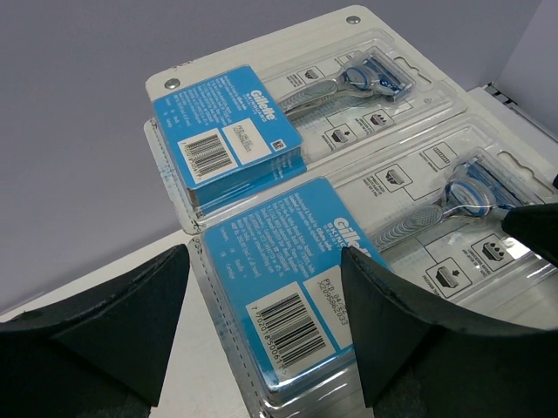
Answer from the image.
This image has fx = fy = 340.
In the depth comparison of point (124, 271) and point (393, 362), the closer one is point (393, 362).
The direct distance between point (136, 66) and point (393, 224) works out to 309 mm.
Comparing how far point (148, 109) and point (232, 294) are from the camera, the farther is point (148, 109).
